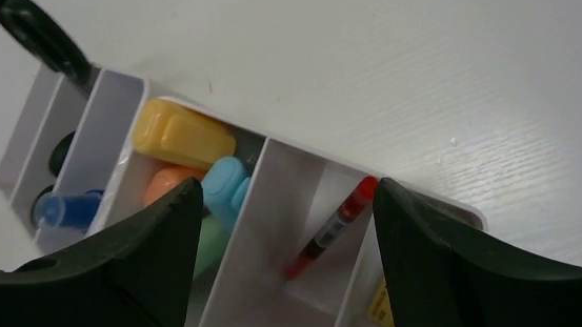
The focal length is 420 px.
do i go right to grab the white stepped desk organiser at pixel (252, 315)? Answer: nope
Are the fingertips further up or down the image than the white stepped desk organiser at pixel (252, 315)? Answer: up
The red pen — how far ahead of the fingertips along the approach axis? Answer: 0.02 m
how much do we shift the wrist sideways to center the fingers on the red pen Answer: 0.03 m to the right
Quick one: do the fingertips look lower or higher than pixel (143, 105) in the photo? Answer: lower
